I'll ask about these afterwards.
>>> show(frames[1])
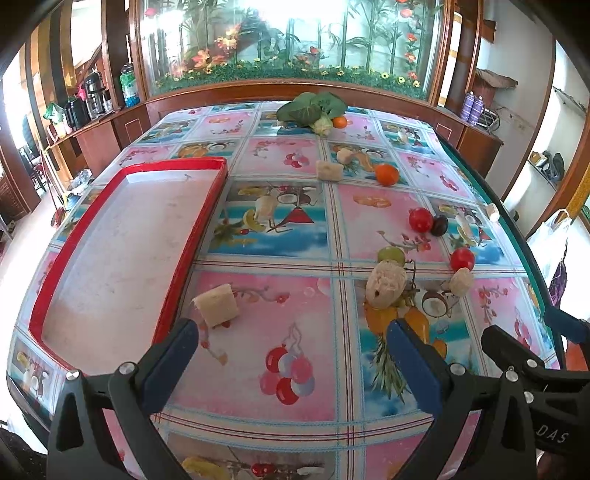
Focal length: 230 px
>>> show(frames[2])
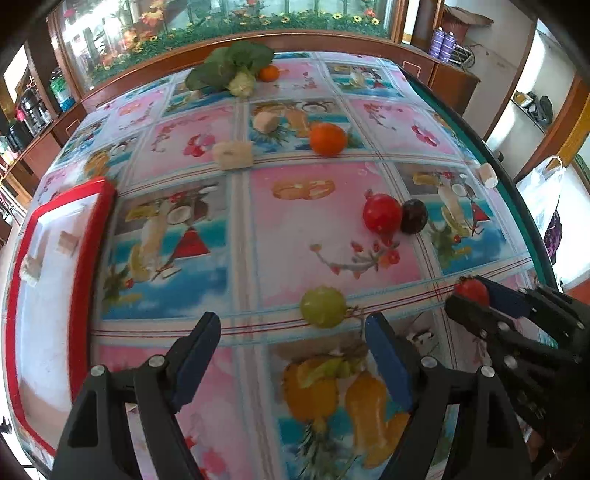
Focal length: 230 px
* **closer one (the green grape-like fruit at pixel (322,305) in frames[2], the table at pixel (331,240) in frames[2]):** the green grape-like fruit
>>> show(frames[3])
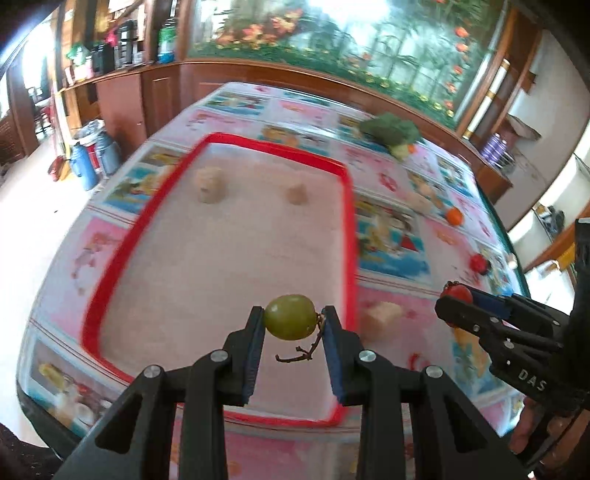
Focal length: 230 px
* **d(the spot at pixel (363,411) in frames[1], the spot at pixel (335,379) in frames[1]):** 3.4 cm
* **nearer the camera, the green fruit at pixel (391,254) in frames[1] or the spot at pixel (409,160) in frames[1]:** the green fruit at pixel (391,254) in frames[1]
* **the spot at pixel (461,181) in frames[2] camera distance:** 20.0 cm
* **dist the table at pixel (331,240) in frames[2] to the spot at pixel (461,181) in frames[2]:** 18.8 cm
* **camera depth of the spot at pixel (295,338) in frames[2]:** 13.5 cm
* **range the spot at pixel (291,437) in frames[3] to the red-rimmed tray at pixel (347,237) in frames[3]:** 18.6 cm
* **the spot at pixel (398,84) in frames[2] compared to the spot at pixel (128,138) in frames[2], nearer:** the spot at pixel (128,138) in frames[2]
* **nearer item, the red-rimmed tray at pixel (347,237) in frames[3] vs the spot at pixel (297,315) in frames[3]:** the spot at pixel (297,315) in frames[3]
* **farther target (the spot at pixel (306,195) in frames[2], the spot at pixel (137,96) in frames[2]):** the spot at pixel (137,96) in frames[2]
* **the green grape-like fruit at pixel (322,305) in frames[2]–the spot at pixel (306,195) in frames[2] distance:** 9.6 cm
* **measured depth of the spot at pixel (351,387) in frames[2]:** 12.0 cm
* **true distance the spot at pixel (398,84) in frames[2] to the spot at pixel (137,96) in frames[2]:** 52.7 cm
